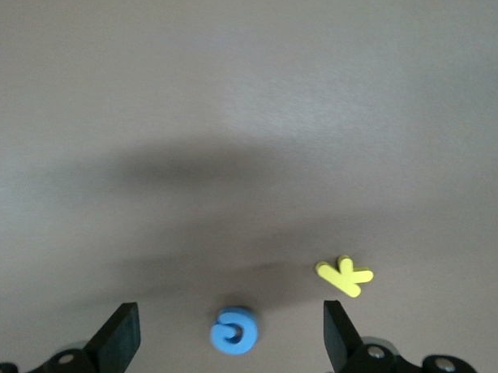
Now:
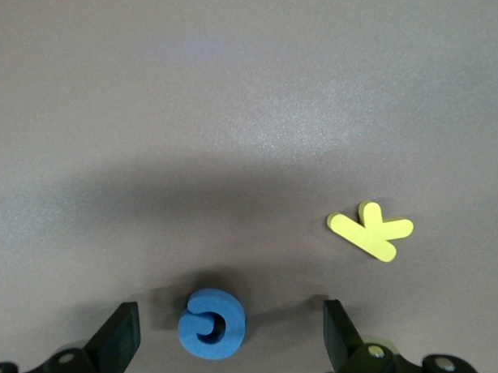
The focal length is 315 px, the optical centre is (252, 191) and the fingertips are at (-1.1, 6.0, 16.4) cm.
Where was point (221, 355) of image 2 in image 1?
[239, 351]
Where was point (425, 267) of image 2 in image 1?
[379, 302]
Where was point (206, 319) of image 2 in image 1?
[230, 328]
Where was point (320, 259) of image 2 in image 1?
[310, 292]
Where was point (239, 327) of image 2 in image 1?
[252, 333]
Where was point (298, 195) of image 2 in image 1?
[296, 246]
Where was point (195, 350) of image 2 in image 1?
[222, 347]
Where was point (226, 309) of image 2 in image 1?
[244, 321]
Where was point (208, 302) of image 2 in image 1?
[232, 317]
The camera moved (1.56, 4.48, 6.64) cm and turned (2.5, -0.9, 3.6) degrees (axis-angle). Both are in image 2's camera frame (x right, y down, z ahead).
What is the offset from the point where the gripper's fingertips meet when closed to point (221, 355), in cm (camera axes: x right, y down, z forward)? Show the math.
Match in image 1: (239, 351)
Lens distortion: small
With the camera's turn undone = (239, 351) rotated by (-2.5, 0.9, -3.6) degrees = (254, 369)
Disparity in x = 254 - 221 = 33 px
Pixels from centre = 254 - 252 = 2 px
Depth = (focal length * move right - pixels from centre * move ahead) / disparity = (315 * 1.56 - 2 * 6.64) / 33 = (491.4 - 13.28) / 33 = 478.12 / 33 = 14.5 cm
Right of the camera = (x - centre x) * depth / focal length = (221 - 252) * 14.5 / 315 = -1.4 cm
Down from the camera = (y - centre y) * depth / focal length = (355 - 191) * 14.5 / 315 = 7.5 cm
Offset = (right, down, depth) - fingertips = (-1.4, 7.5, 14.5) - (-1.1, 6.0, 16.4) = (-0.3, 1.5, -1.9) cm
Between the fingers? maybe
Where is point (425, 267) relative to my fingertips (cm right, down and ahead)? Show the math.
Match in image 1: (379, 302)
Lens distortion: small
With the camera's turn undone = (379, 302) rotated by (-2.5, 0.9, -3.6) degrees = (394, 310)
Disparity in y = 310 - 267 = 43 px
Pixels from centre = 310 - 191 = 119 px
Depth = (focal length * move down - pixels from centre * move ahead) / disparity = (315 * 4.48 - 119 * 6.64) / 43 = (1411.2 - 790.16) / 43 = 621.04 / 43 = 14.4 cm
Right of the camera = (x - centre x) * depth / focal length = (425 - 252) * 14.4 / 315 = 7.9 cm
Down from the camera = (y - centre y) * depth / focal length = (267 - 191) * 14.4 / 315 = 3.5 cm
Offset = (right, down, depth) - fingertips = (7.9, 3.5, 14.4) - (-1.1, 6.0, 16.4) = (9.0, -2.5, -2.0) cm
Between the fingers? no
